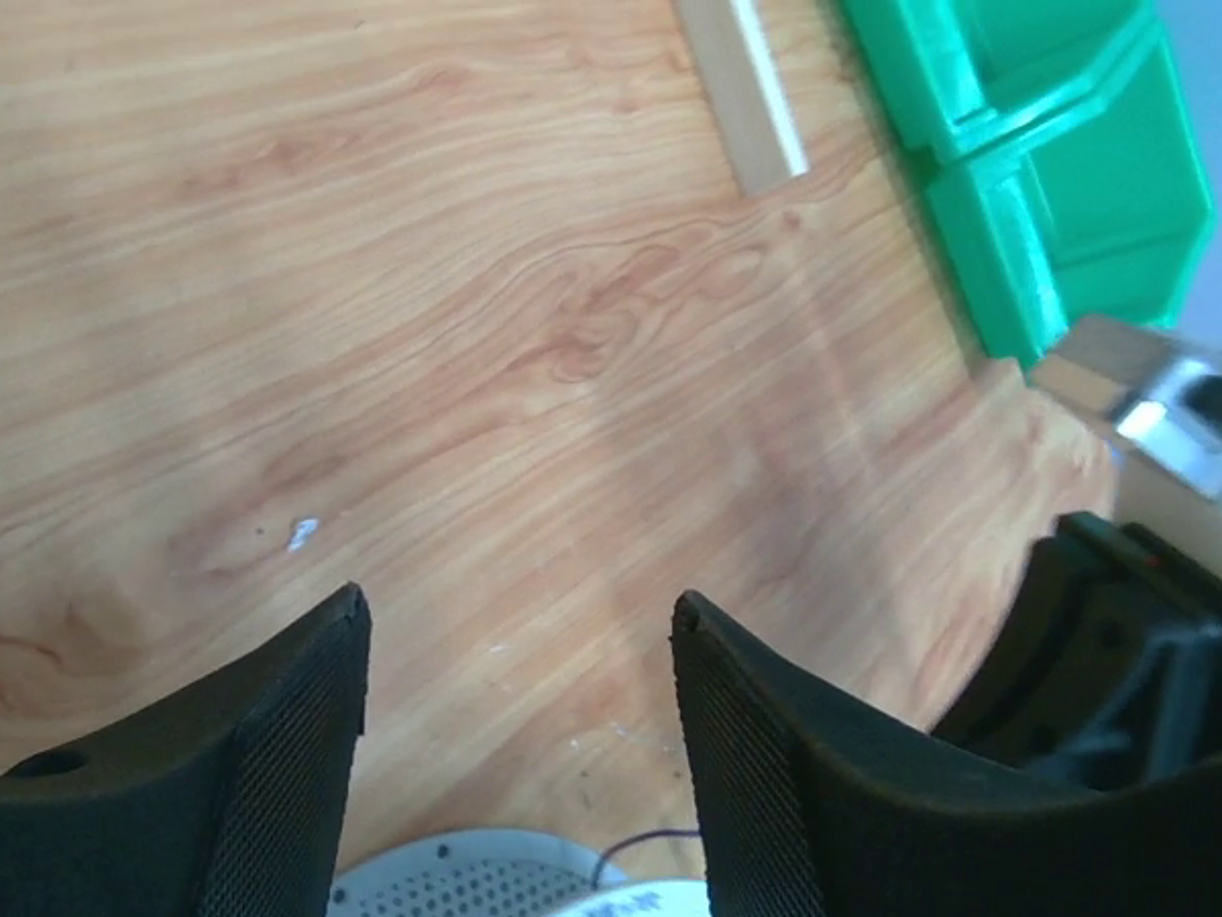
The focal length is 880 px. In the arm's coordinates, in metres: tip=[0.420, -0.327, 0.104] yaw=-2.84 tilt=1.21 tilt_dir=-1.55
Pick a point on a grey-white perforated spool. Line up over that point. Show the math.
Grey-white perforated spool: at (440, 897)
Where the gripper would land: (314, 635)
Gap right in the image ≈ 0.042 m
Gap up in the image ≈ -0.066 m
Image right, in the arm's axes = (cos(yaw), sin(yaw)) = (cos(-2.84), sin(-2.84)) = (-0.955, -0.297)
Image up, in the arm's axes = (-sin(yaw), cos(yaw)) = (0.297, -0.955)
Move = gap right × image right + gap up × image up = 0.042 × (-0.955, -0.297) + (-0.066) × (0.297, -0.955) = (-0.060, 0.051) m
Target = tip + move = (0.420, -0.327) + (-0.060, 0.051) = (0.360, -0.276) m
Length of the move = √((-0.060)² + 0.051²) = 0.079 m
Lined up before moving (within 0.02 m)? 0.079 ≥ 0.02, so no
